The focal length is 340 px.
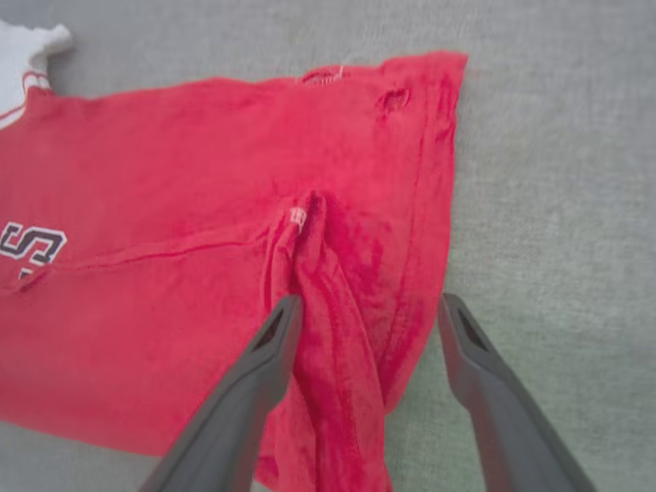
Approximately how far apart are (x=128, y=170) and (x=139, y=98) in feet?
0.159

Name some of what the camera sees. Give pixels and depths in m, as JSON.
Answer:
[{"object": "bunched hem", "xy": [335, 328], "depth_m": 0.137}]

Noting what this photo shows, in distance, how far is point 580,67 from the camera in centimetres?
14.4

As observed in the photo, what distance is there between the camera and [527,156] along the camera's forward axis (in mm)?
142

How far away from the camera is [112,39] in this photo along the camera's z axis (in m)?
0.262

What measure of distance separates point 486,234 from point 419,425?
0.284ft

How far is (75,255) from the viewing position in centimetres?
20.7

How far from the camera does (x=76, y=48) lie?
0.905ft

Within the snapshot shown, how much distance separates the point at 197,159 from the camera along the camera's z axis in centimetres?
19.1

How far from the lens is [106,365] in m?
0.182

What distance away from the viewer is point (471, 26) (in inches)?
6.54

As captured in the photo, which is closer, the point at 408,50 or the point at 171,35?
the point at 408,50

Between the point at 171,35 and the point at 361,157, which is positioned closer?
the point at 361,157

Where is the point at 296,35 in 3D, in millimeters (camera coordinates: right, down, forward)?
(-19, -125, 201)

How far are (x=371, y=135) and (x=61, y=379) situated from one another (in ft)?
0.684

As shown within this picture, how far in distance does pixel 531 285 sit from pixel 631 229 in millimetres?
46

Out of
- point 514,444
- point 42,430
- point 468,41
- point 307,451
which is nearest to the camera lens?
point 514,444

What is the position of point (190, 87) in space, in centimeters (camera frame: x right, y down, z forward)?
(-8.0, -9.3, 20.4)
